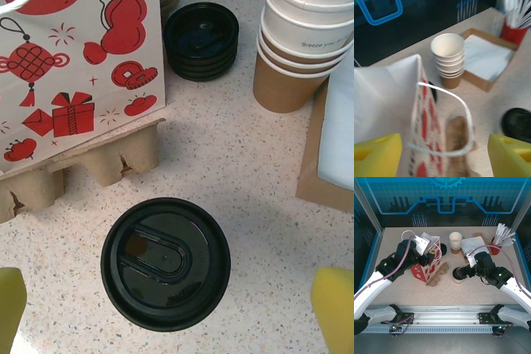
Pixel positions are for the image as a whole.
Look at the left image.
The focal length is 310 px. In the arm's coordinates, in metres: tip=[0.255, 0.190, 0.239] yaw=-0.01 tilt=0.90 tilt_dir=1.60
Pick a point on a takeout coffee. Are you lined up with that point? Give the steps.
Takeout coffee: pixel (146, 244)
Where the gripper would land if lowered straight down: (176, 298)
Gap right in the picture ≈ -0.019 m
Gap up in the picture ≈ 0.034 m
Picture right, in the arm's axes = (cos(yaw), sin(yaw)) = (cos(-0.01), sin(-0.01)) = (1.000, -0.010)
Picture up, in the arm's axes = (-sin(yaw), cos(yaw)) = (0.010, 1.000)
Move = gap right × picture right + gap up × picture up = -0.019 × (1.000, -0.010) + 0.034 × (0.010, 1.000) = (-0.019, 0.034) m
Target = tip + move = (0.255, 0.190) + (-0.019, 0.034) = (0.236, 0.224) m
Length of the move = √((-0.019)² + 0.034²) = 0.039 m
Lined up (within 0.02 m)? 0.039 ≥ 0.02, so no
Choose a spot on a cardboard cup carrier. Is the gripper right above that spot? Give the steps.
Cardboard cup carrier: pixel (60, 177)
Where the gripper would land if lowered straight down: (176, 298)
Gap right in the picture ≈ -0.123 m
Gap up in the picture ≈ 0.124 m
Picture right, in the arm's axes = (cos(yaw), sin(yaw)) = (cos(-0.01), sin(-0.01)) = (1.000, -0.010)
Picture up, in the arm's axes = (-sin(yaw), cos(yaw)) = (0.010, 1.000)
Move = gap right × picture right + gap up × picture up = -0.123 × (1.000, -0.010) + 0.124 × (0.010, 1.000) = (-0.122, 0.125) m
Target = tip + move = (0.255, 0.190) + (-0.122, 0.125) = (0.133, 0.315) m
Length of the move = √((-0.122)² + 0.125²) = 0.175 m
Lined up (within 0.02 m)? 0.175 ≥ 0.02, so no
